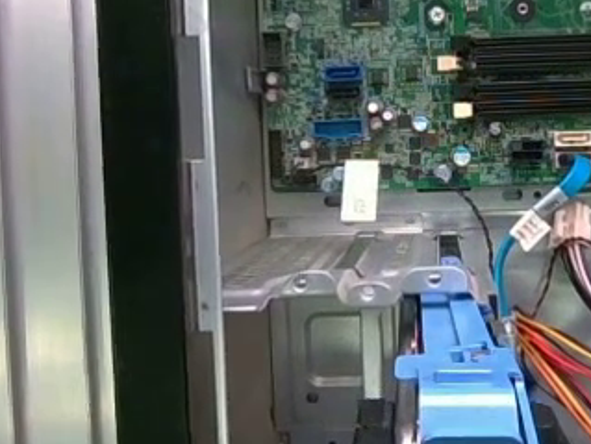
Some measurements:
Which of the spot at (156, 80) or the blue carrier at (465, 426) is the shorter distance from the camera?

The blue carrier at (465, 426) is closer.

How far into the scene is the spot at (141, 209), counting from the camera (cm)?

Roughly 19.1 centimeters from the viewpoint.

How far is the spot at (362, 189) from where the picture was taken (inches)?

10.9 inches or so.

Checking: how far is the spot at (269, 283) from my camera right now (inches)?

Close to 8.6 inches.

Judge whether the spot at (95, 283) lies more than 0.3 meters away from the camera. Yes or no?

yes

